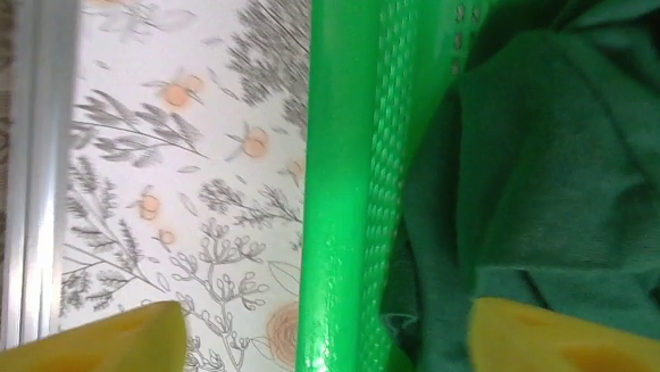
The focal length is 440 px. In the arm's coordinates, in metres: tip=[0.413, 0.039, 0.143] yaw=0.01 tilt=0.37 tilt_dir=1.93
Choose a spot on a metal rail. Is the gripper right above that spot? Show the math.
Metal rail: at (40, 112)
Going straight down, the gripper lands at: (343, 265)
Offset right in the picture ≈ -0.179 m
Offset up in the picture ≈ 0.045 m
Picture right, in the arm's axes = (cos(yaw), sin(yaw)) = (cos(0.01), sin(0.01)) = (1.000, 0.010)
Picture up, in the arm's axes = (-sin(yaw), cos(yaw)) = (-0.010, 1.000)
Move = offset right × picture right + offset up × picture up = -0.179 × (1.000, 0.010) + 0.045 × (-0.010, 1.000) = (-0.179, 0.043) m
Target = tip + move = (0.413, 0.039) + (-0.179, 0.043) = (0.234, 0.082) m
Distance to move = √((-0.179)² + 0.043²) = 0.184 m
Lined up (within 0.02 m)? 0.184 ≥ 0.02, so no
